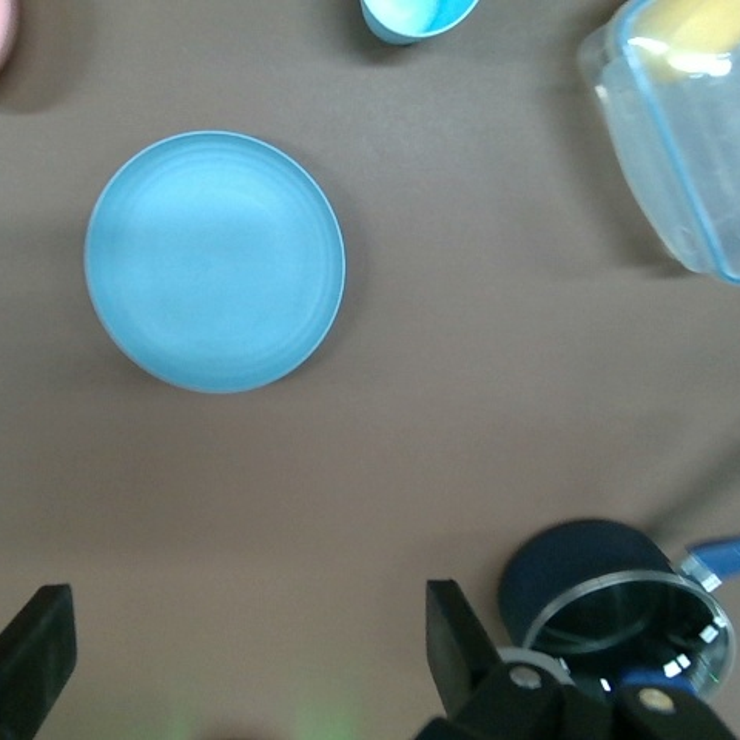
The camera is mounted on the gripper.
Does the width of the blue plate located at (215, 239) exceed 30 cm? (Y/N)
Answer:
N
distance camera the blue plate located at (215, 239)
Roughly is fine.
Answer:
About 47 cm
